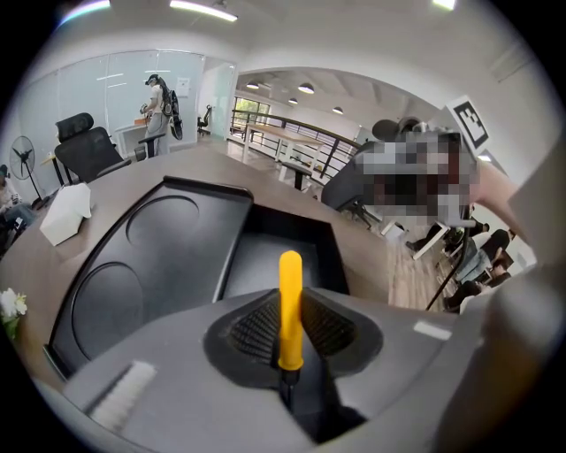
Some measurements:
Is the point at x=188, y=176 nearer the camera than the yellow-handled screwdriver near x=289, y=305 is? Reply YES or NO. NO
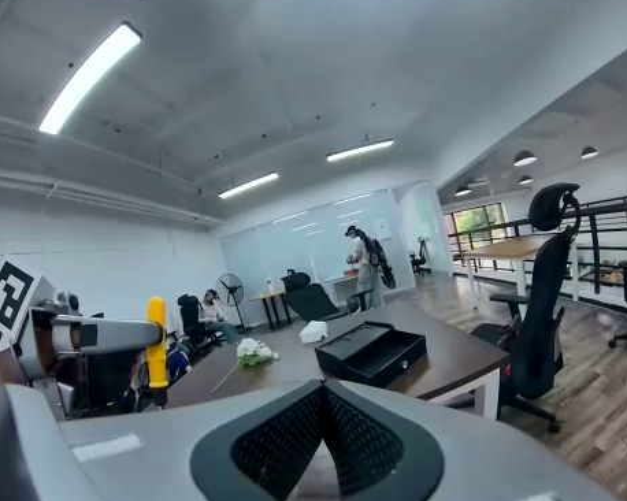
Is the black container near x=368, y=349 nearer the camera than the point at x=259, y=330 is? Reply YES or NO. YES
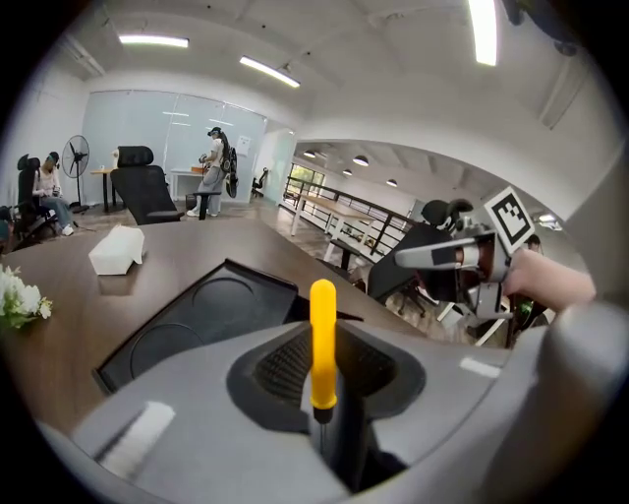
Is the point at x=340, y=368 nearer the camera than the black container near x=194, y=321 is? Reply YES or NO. YES
